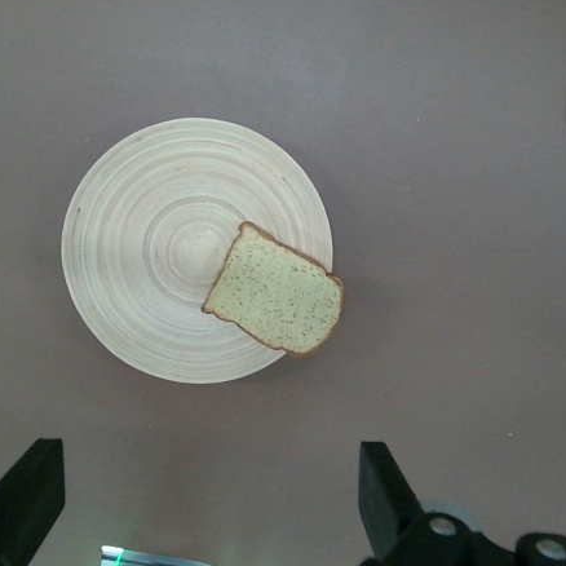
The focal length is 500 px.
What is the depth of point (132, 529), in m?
0.666
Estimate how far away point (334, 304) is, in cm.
53.6
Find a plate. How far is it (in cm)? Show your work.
Pixel: (159, 207)
Endpoints: (128, 364), (256, 133)
Apparent span = √((256 − 128)² + (364 − 133)²) = 264 px
True span ≈ 30.1 cm
Distance from the camera = focal length × true span ÷ apparent span = 500 × 30.1 ÷ 264 = 57.0 cm
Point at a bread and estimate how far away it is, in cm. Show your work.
Pixel: (274, 291)
Endpoints: (224, 265), (334, 325)
Apparent span = √((334 − 224)² + (325 − 265)²) = 125 px
True span ≈ 13.8 cm
Distance from the camera = focal length × true span ÷ apparent span = 500 × 13.8 ÷ 125 = 55.2 cm
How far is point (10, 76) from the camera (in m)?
0.548
